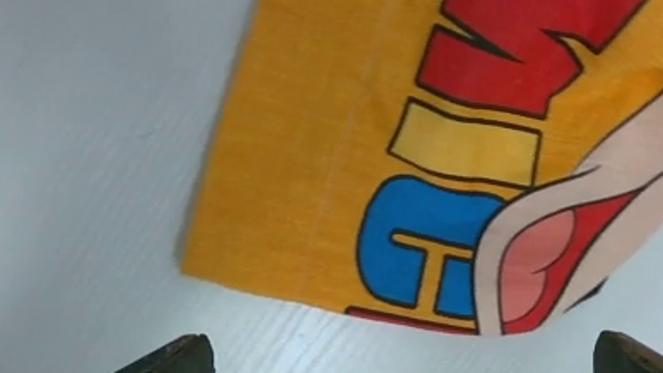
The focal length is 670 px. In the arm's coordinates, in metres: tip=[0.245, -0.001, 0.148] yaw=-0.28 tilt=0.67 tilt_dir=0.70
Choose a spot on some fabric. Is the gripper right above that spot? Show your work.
Fabric: at (508, 47)
Where the gripper would land: (267, 210)
Gap right in the image ≈ 0.098 m
Gap up in the image ≈ 0.061 m
Image right, in the arm's axes = (cos(yaw), sin(yaw)) = (cos(-0.28), sin(-0.28)) = (0.961, -0.276)
Image up, in the arm's axes = (-sin(yaw), cos(yaw)) = (0.276, 0.961)
Move = gap right × image right + gap up × image up = 0.098 × (0.961, -0.276) + 0.061 × (0.276, 0.961) = (0.111, 0.032) m
Target = tip + move = (0.245, -0.001) + (0.111, 0.032) = (0.356, 0.031) m
Distance to move = √(0.111² + 0.032²) = 0.116 m
Lined up (within 0.02 m)? 0.116 ≥ 0.02, so no
